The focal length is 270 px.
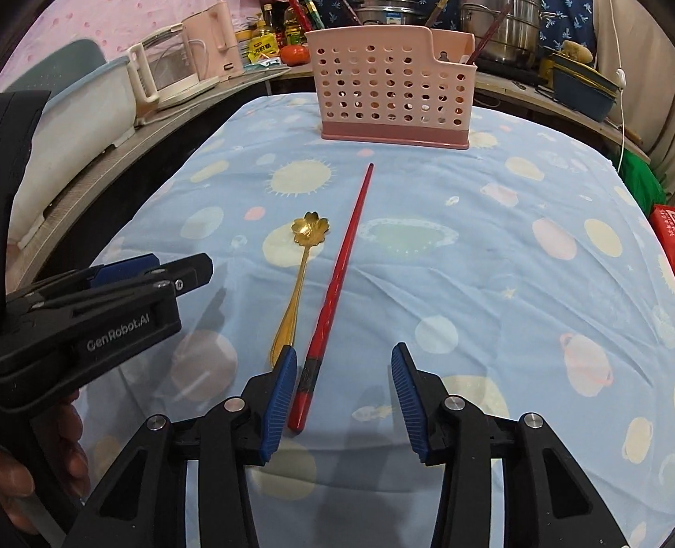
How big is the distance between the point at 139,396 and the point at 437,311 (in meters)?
0.202

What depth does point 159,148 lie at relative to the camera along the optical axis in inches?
20.77

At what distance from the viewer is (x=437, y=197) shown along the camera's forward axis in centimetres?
21.8

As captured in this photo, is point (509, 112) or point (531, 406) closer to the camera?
point (531, 406)

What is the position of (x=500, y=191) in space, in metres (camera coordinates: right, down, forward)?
(0.154, -0.080, 0.218)

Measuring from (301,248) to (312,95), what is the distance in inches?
17.33

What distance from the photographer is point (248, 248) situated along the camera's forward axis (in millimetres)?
206

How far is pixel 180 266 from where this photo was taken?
12.8 cm

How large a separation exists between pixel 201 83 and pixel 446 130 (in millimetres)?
585

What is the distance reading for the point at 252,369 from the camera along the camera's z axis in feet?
0.469

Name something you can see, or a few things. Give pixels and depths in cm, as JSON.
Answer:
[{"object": "gold spoon", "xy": [299, 275], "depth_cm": 18.3}]

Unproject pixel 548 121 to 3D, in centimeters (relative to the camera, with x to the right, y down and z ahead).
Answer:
(58.6, -43.9, 50.3)

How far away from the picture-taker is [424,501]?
89 millimetres

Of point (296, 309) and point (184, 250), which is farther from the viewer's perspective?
point (184, 250)

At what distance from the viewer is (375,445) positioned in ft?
0.363

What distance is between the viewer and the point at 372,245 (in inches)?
7.53

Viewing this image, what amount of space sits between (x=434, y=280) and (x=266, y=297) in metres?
0.109

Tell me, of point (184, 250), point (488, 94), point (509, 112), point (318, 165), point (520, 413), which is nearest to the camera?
point (520, 413)
